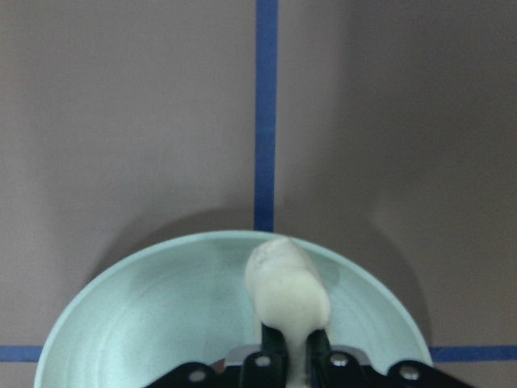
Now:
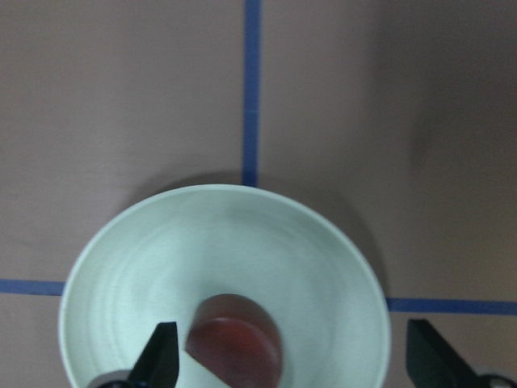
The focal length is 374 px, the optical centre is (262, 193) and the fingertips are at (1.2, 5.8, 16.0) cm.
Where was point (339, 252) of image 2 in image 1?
[374, 300]
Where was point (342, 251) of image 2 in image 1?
[376, 299]
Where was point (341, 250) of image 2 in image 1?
[375, 298]
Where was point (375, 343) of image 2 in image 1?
out of view
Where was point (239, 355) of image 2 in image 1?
out of view
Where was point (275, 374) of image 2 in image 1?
out of view
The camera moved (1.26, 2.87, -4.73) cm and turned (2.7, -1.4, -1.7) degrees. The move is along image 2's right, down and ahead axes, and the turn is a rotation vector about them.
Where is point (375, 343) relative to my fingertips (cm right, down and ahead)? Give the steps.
Same point in image 1: out of view, so can't triangulate
Depth by eye: about 23.1 cm
Right of the camera = (x - centre x) * depth / focal length = (375 - 262) * 23.1 / 374 = 7.0 cm
Down from the camera = (y - centre y) * depth / focal length = (343 - 193) * 23.1 / 374 = 9.3 cm
Offset = (right, down, depth) - fingertips = (7.0, 9.3, 23.1) - (1.2, 5.8, 16.0) = (5.8, 3.5, 7.1) cm
Between the fingers? no
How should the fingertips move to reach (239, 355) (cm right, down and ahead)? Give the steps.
Same point in image 1: out of view, so can't triangulate
Depth by eye: about 20.9 cm
Right of the camera = (x - centre x) * depth / focal length = (239 - 262) * 20.9 / 374 = -1.3 cm
Down from the camera = (y - centre y) * depth / focal length = (355 - 193) * 20.9 / 374 = 9.1 cm
Offset = (right, down, depth) - fingertips = (-1.3, 9.1, 20.9) - (1.2, 5.8, 16.0) = (-2.5, 3.3, 4.9) cm
Between the fingers? no
